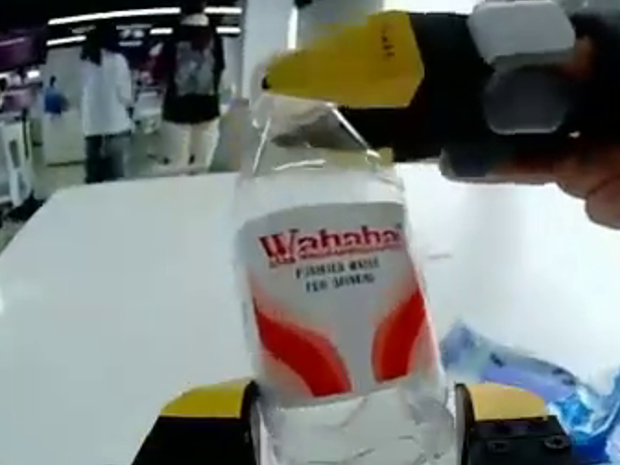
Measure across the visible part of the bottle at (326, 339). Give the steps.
Physical size ≈ 5.1 cm
Endpoints: (253, 353), (429, 320)
Size in the image = √((429 − 253)² + (353 − 320)²) = 179 px
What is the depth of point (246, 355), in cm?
35.5
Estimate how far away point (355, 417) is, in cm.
9.3
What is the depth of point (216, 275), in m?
0.498
